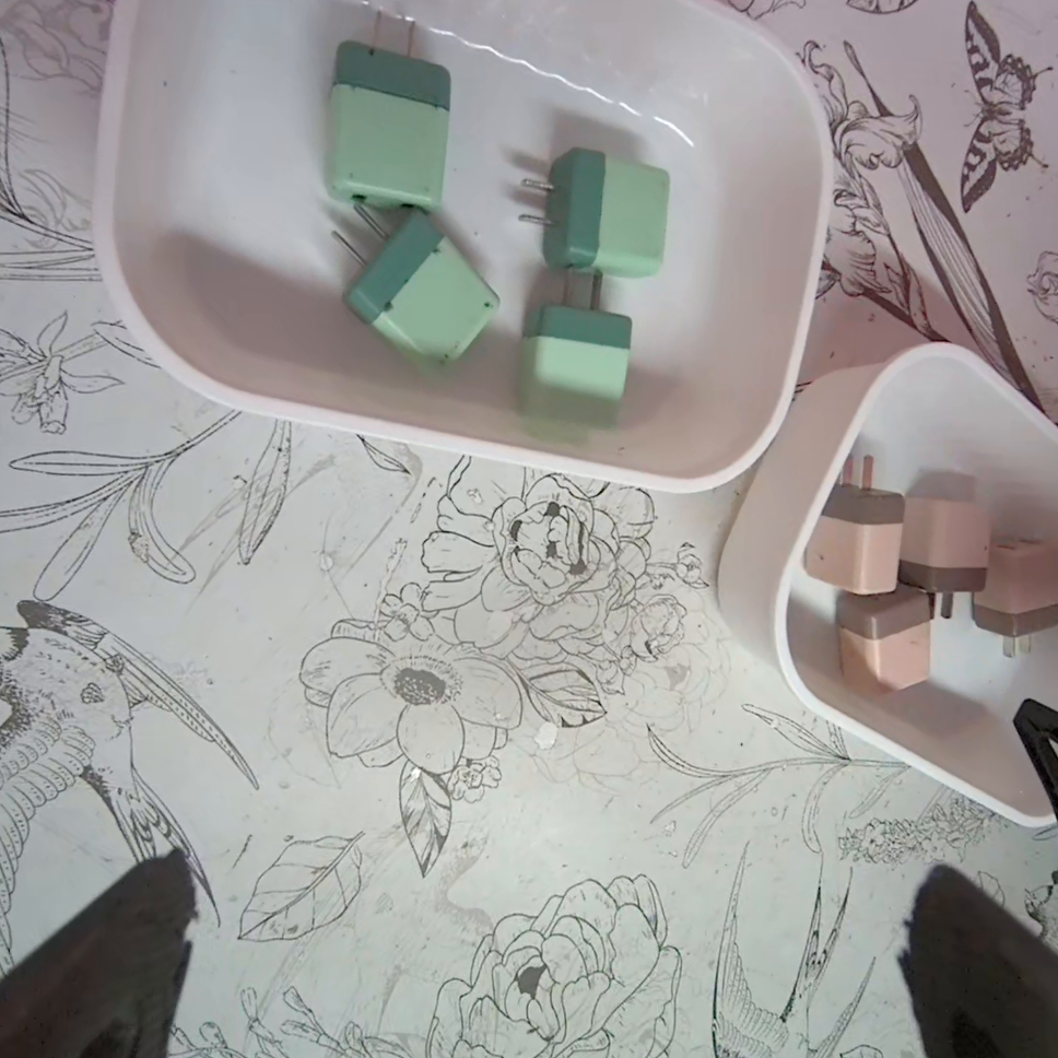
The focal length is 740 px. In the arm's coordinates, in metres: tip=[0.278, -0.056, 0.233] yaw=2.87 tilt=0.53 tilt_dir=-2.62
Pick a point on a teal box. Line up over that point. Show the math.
Teal box: at (386, 90)
Spot straight below the gripper: (346, 567)
Error right in the picture ≈ 0.016 m
Error up in the picture ≈ 0.165 m
Picture right, in the arm's axes = (cos(yaw), sin(yaw)) = (cos(2.87), sin(2.87)) = (-0.963, 0.268)
Picture up, in the arm's axes = (-sin(yaw), cos(yaw)) = (-0.268, -0.963)
Move = error right * picture right + error up * picture up = 0.016 * (-0.963, 0.268) + 0.165 * (-0.268, -0.963) = (-0.060, -0.155) m
Target = tip + move = (0.278, -0.056) + (-0.060, -0.155) = (0.218, -0.211) m
Distance to move = sqrt((-0.060)^2 + (-0.155)^2) = 0.166 m
Lined up before the move (within 0.02 m)? 0.166 >= 0.02, so no
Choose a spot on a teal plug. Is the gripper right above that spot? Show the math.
Teal plug: at (604, 218)
Spot straight below the gripper: (346, 567)
Error right in the picture ≈ 0.102 m
Error up in the picture ≈ 0.131 m
Picture right, in the arm's axes = (cos(yaw), sin(yaw)) = (cos(2.87), sin(2.87)) = (-0.963, 0.268)
Picture up, in the arm's axes = (-sin(yaw), cos(yaw)) = (-0.268, -0.963)
Move = error right * picture right + error up * picture up = 0.102 * (-0.963, 0.268) + 0.131 * (-0.268, -0.963) = (-0.133, -0.099) m
Target = tip + move = (0.278, -0.056) + (-0.133, -0.099) = (0.145, -0.155) m
Distance to move = sqrt((-0.133)^2 + (-0.099)^2) = 0.166 m
Lined up (within 0.02 m)? 0.166 >= 0.02, so no
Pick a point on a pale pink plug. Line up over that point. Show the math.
Pale pink plug: at (1020, 600)
Spot straight below the gripper: (346, 567)
Error right in the picture ≈ 0.357 m
Error up in the picture ≈ -0.041 m
Picture right, in the arm's axes = (cos(yaw), sin(yaw)) = (cos(2.87), sin(2.87)) = (-0.963, 0.268)
Picture up, in the arm's axes = (-sin(yaw), cos(yaw)) = (-0.268, -0.963)
Move = error right * picture right + error up * picture up = 0.357 * (-0.963, 0.268) + (-0.041) * (-0.268, -0.963) = (-0.333, 0.135) m
Target = tip + move = (0.278, -0.056) + (-0.333, 0.135) = (-0.055, 0.079) m
Distance to move = sqrt((-0.333)^2 + 0.135^2) = 0.359 m
Lined up before the move (within 0.02 m)? 0.359 >= 0.02, so no
